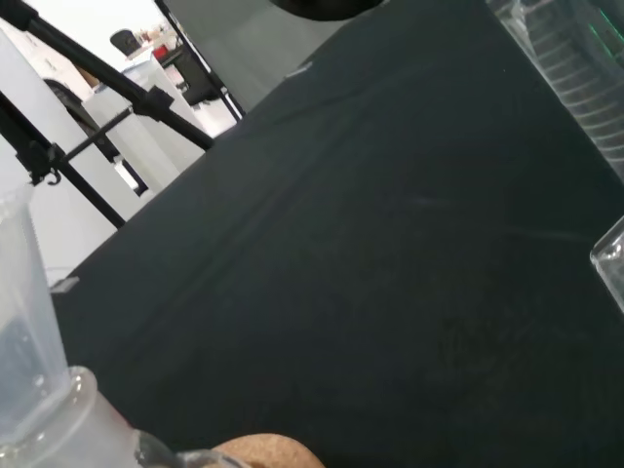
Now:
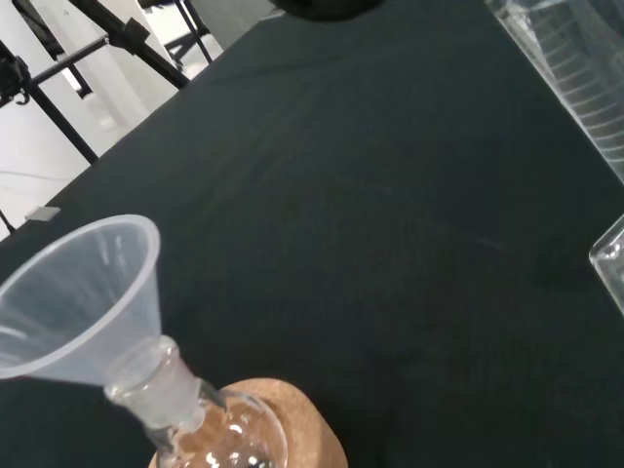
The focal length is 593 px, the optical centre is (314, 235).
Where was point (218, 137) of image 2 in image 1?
[240, 184]
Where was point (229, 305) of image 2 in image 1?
[238, 355]
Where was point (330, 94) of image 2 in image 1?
[355, 123]
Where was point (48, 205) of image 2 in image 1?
[69, 276]
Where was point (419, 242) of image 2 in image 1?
[464, 251]
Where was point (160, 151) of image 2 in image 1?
[182, 208]
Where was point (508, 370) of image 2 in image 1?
[606, 398]
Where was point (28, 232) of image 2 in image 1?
hidden
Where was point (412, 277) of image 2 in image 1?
[459, 293]
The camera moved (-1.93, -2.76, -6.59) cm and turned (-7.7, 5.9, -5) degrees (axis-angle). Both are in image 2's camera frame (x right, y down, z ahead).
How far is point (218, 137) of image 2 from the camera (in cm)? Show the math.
Match in image 1: (240, 184)
Lens distortion: small
Corrected for the turn = (240, 184) rotated by (7.7, -5.9, 5) degrees = (183, 91)
Parallax in y = 91 - 137 = -46 px
Pixels from centre = 91 - 235 = -144 px
Depth = (focal length * move down - pixels from centre * move ahead) / parallax = (593 * (-2.76) - (-144) * (-6.59)) / (-46) = (-1636.68 - 948.96) / (-46) = -2585.64 / (-46) = 56.2 cm
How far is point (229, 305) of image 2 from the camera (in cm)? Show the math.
Match in image 1: (238, 355)
Lens distortion: small
Corrected for the turn = (238, 355) rotated by (7.7, -5.9, 5) degrees = (170, 266)
Parallax in x = 170 - 229 = -59 px
Pixels from centre = 170 - 314 = -144 px
Depth = (focal length * move right - pixels from centre * move ahead) / parallax = (593 * (-1.93) - (-144) * (-6.59)) / (-59) = (-1144.49 - 948.96) / (-59) = -2093.45 / (-59) = 35.5 cm
